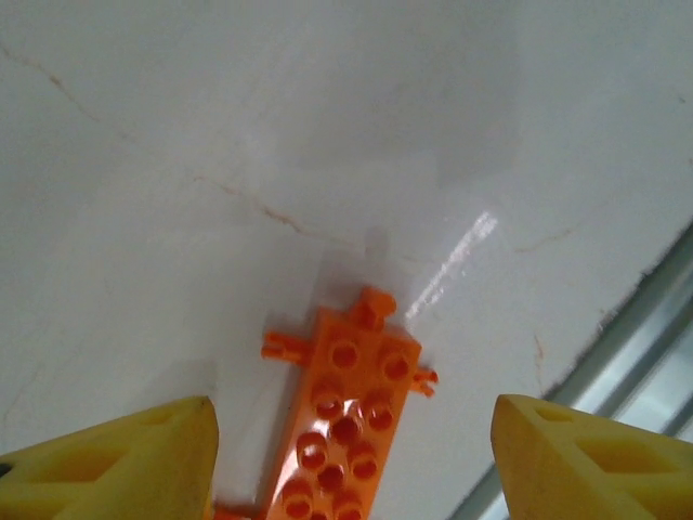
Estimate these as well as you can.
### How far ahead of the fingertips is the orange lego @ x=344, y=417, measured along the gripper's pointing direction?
About 2.5 centimetres.

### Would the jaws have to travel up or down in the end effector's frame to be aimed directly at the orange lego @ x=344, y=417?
Down.

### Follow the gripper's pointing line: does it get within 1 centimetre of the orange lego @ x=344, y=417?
no

